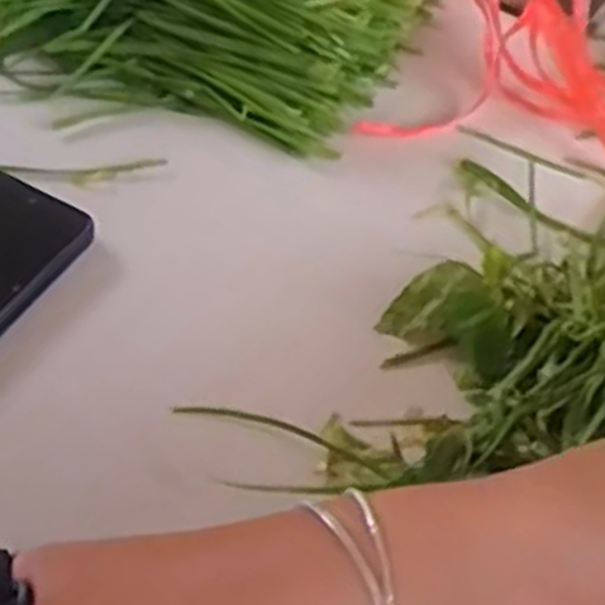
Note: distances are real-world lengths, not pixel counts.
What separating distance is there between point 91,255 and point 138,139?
0.319 feet

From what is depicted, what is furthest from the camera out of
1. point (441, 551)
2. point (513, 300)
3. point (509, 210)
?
point (509, 210)

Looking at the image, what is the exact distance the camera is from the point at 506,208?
0.548 metres

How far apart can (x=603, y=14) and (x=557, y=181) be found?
0.632ft

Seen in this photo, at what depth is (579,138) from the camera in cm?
59.5

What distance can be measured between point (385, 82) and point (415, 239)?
13.0 cm

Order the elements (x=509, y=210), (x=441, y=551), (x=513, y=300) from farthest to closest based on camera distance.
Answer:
1. (x=509, y=210)
2. (x=513, y=300)
3. (x=441, y=551)

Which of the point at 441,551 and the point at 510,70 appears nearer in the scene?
the point at 441,551

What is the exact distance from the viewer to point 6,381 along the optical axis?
449 millimetres

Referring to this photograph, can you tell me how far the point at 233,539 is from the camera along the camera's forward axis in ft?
1.025

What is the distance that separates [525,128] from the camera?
59.7 centimetres

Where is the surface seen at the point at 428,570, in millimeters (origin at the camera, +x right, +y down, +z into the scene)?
(39, 82, 306)

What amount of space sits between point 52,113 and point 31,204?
3.39 inches

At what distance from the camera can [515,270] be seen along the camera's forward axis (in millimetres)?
475

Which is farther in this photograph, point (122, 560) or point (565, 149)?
point (565, 149)

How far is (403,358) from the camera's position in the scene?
47.8 centimetres

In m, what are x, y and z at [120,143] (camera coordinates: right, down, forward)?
(-0.106, -0.092, 0.562)

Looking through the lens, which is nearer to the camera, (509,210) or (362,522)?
(362,522)

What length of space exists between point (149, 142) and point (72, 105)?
55 millimetres

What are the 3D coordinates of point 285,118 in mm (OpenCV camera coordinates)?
(-10, -106, 565)

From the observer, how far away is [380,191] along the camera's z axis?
0.555m

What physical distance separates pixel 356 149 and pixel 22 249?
203mm

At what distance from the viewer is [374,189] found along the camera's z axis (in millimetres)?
556
